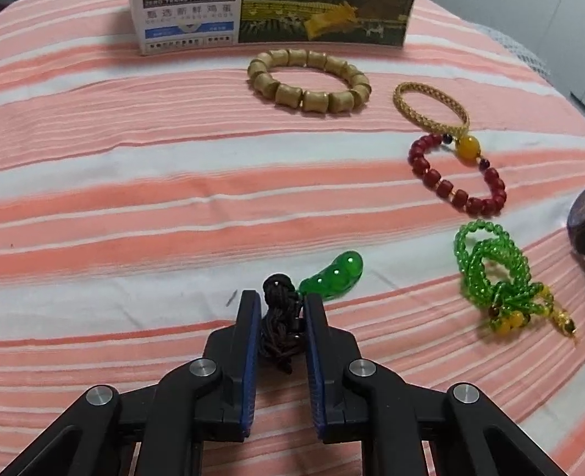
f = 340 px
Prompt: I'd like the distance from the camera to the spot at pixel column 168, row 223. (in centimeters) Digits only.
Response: 14.4

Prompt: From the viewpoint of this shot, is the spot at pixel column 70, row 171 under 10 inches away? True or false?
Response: true

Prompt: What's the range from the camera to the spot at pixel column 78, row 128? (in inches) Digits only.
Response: 6.8

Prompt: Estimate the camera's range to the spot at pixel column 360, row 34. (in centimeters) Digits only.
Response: 28.9

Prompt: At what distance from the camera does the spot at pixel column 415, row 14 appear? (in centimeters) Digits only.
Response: 43.8

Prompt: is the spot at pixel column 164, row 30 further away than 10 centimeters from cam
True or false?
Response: true

